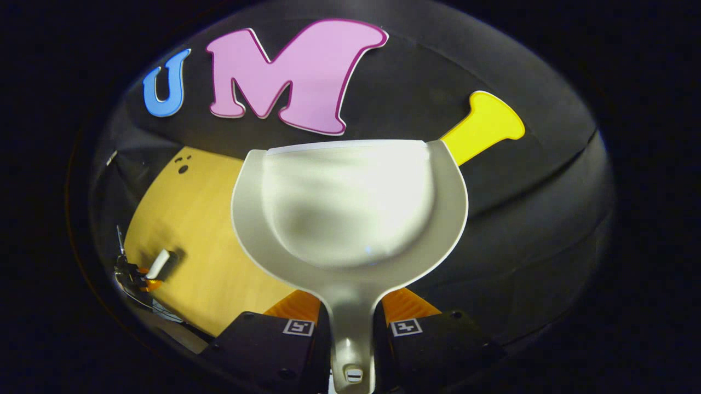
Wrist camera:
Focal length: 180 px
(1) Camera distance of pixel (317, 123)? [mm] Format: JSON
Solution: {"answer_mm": 354}
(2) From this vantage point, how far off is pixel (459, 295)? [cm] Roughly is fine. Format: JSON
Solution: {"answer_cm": 51}
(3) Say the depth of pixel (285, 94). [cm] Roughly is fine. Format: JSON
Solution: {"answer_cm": 28}
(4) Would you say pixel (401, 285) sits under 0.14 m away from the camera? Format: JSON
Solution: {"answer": true}
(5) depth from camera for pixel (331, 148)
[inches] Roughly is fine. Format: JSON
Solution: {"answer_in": 7}
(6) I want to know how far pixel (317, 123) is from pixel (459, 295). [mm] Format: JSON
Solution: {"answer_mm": 821}
